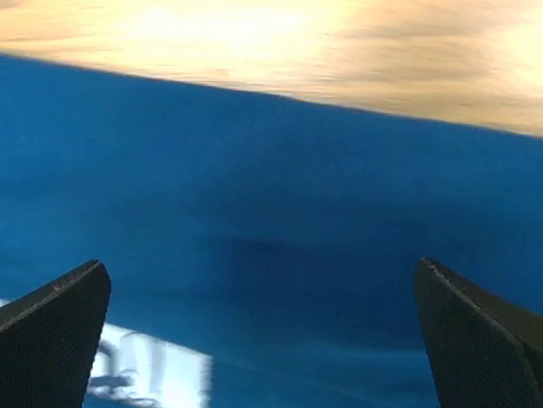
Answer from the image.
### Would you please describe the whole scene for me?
A smooth, plain blue item that looks like cloth covers most of the view, with a light wooden surface visible along the top. Two dark gripper fingers come in from the lower left and lower right. Near the bottom left there is a white patch with blurry grey markings.

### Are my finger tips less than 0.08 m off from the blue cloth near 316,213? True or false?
true

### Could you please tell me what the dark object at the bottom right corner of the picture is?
It appears to be one of the gripper's own fingers, dark with a finely ridged surface.

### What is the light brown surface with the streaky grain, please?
It looks like a wooden surface, probably a tabletop.

